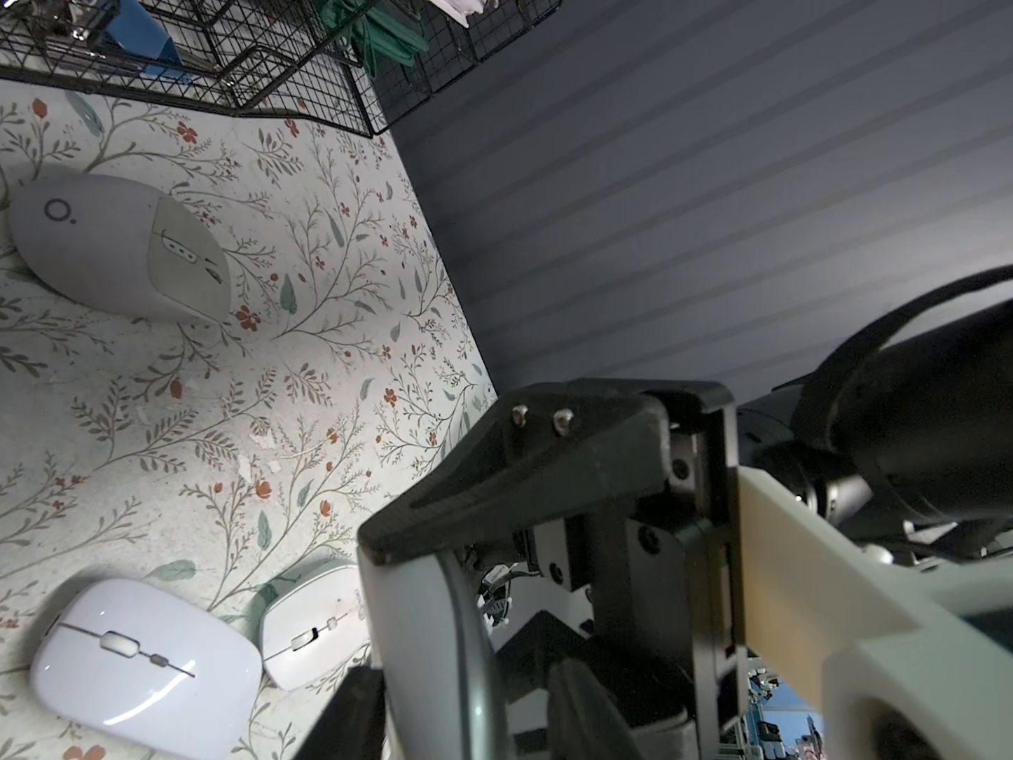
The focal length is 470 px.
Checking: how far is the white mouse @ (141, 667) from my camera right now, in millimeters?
212 millimeters
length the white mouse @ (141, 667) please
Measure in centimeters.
10 centimeters
